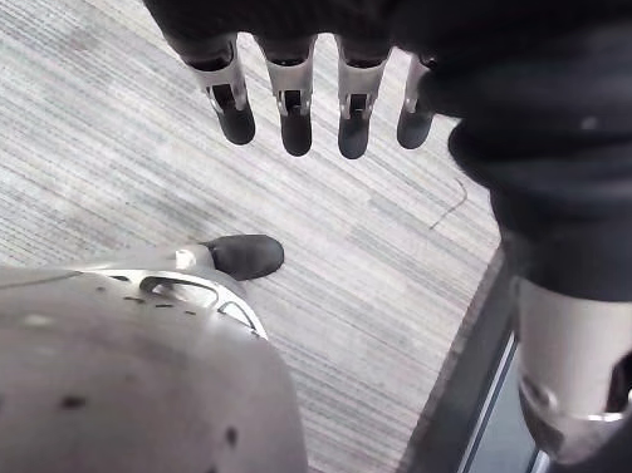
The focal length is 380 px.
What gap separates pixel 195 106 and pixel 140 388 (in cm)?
53.9

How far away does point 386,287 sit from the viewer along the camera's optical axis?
0.619 m

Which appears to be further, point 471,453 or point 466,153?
point 471,453

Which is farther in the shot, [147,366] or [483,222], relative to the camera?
[483,222]

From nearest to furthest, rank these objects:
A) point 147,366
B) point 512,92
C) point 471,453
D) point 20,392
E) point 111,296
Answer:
point 512,92 < point 20,392 < point 147,366 < point 111,296 < point 471,453

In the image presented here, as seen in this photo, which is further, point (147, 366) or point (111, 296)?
point (111, 296)

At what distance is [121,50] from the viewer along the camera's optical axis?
0.555 m

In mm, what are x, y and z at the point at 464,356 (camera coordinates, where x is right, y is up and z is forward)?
(250, -202, 629)

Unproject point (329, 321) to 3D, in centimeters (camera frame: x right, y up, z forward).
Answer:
(2.3, -13.3, 59.8)

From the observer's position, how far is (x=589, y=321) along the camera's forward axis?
0.227 feet

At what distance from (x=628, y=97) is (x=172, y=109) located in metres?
0.595

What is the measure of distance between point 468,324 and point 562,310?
632 mm

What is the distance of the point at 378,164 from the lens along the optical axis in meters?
0.624

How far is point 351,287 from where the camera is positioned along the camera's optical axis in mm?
607

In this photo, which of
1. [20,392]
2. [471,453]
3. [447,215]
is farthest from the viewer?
[447,215]

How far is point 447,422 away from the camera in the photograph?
582 millimetres

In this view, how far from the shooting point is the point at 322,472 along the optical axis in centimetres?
58.7

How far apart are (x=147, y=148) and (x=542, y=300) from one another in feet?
1.880

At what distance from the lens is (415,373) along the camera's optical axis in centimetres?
62.5

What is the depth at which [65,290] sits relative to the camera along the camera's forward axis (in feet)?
0.465

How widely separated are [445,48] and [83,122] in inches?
23.62

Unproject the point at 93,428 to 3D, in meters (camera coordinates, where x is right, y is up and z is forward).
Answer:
(-0.045, -0.039, 0.081)

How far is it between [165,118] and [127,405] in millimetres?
540
